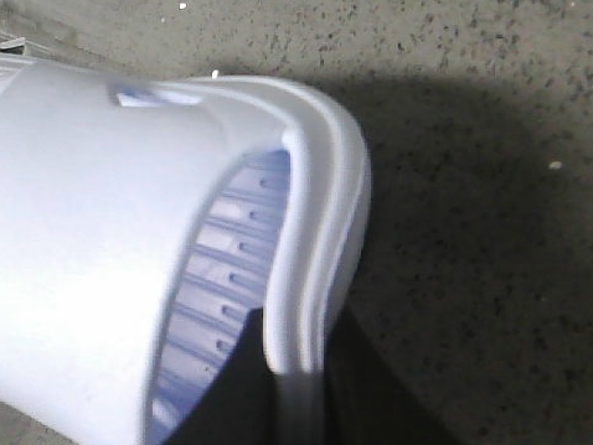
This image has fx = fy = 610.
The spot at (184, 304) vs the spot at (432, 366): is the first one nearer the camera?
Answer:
Yep.
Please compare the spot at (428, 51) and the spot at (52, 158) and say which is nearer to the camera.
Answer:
The spot at (52, 158), I think.
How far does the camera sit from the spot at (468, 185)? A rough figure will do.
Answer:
179 mm.
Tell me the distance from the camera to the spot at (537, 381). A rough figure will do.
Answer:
Close to 152 mm.
